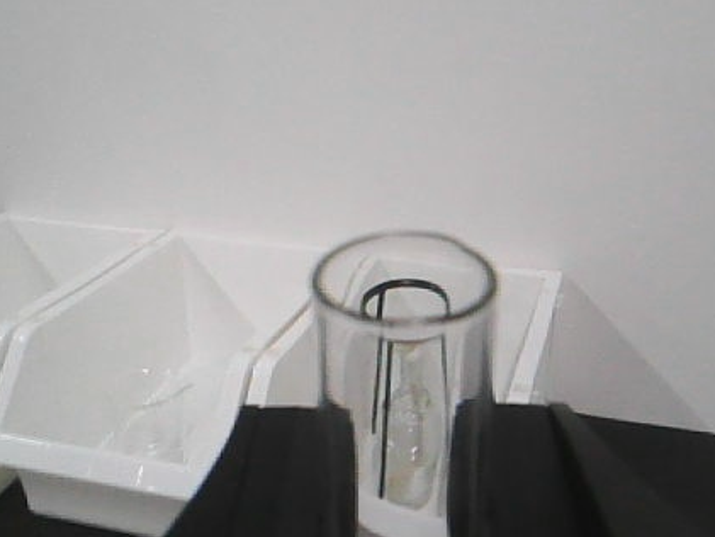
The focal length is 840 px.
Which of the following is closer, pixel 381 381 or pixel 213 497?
pixel 213 497

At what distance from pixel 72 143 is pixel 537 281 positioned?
38.5cm

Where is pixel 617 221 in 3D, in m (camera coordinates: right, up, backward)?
(0.179, 0.032, -0.573)

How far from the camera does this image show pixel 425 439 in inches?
5.49

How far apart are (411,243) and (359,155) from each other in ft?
0.250

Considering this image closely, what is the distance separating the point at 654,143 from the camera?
0.547 metres

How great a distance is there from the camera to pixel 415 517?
1.319 ft

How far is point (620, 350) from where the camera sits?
0.607 meters

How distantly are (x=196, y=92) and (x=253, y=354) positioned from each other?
0.796 ft

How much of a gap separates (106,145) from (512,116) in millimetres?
324

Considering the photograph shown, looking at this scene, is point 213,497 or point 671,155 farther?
point 671,155

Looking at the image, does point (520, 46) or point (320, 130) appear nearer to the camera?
point (520, 46)

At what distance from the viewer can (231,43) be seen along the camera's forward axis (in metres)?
0.614

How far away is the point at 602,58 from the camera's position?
1.765 feet

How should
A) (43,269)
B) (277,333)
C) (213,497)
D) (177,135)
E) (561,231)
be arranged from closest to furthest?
(213,497)
(277,333)
(561,231)
(177,135)
(43,269)

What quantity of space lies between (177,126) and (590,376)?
1.198 feet

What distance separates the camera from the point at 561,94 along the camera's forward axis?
21.81 inches

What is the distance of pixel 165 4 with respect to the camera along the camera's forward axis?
61.9cm

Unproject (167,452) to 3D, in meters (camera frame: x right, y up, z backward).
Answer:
(-0.125, -0.121, -0.570)

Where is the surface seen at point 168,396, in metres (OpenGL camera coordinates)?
(-0.138, -0.094, -0.633)

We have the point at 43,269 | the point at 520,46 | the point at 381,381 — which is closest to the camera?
the point at 381,381

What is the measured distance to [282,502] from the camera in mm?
93

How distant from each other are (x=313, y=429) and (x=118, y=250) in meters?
0.614
